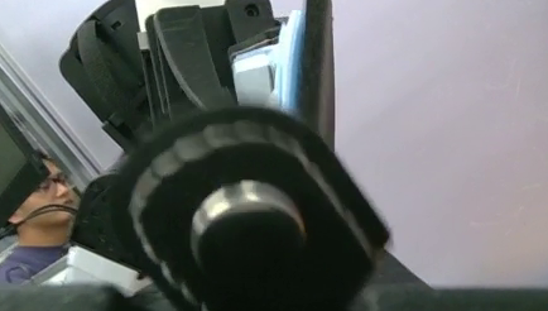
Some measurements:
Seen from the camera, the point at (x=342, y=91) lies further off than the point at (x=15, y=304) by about 629 mm.
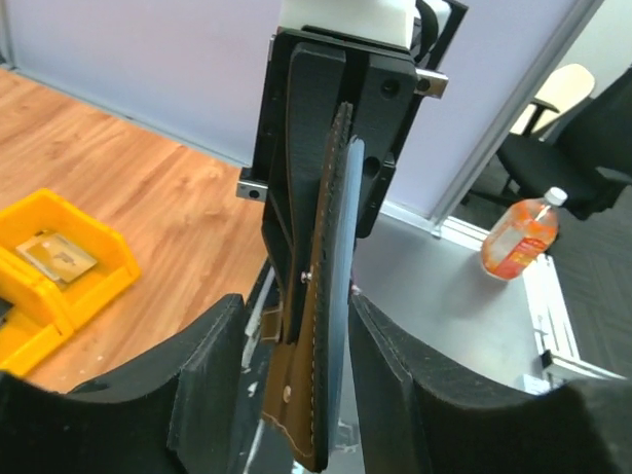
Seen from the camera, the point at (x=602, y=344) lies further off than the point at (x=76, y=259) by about 1606 mm.
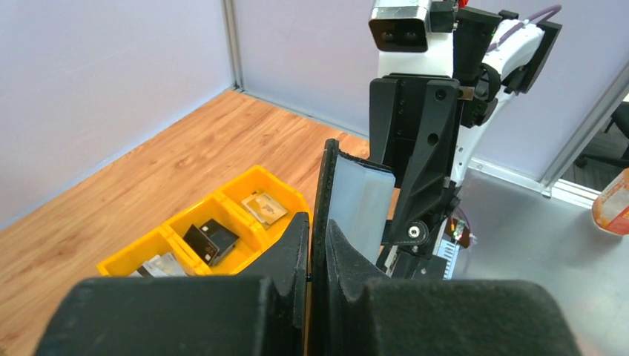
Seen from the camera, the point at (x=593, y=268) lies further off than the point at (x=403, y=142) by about 407 mm.
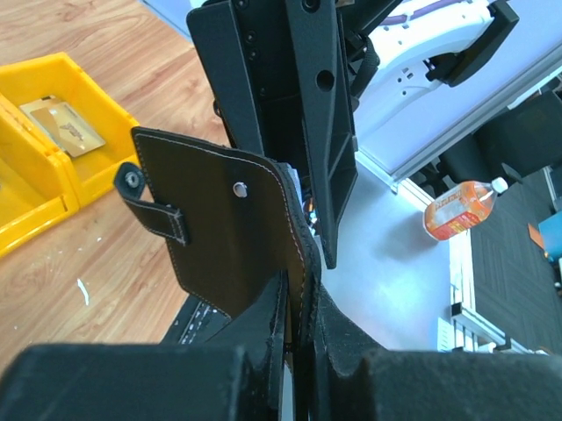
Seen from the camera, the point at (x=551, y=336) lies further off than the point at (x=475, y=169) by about 543 mm.
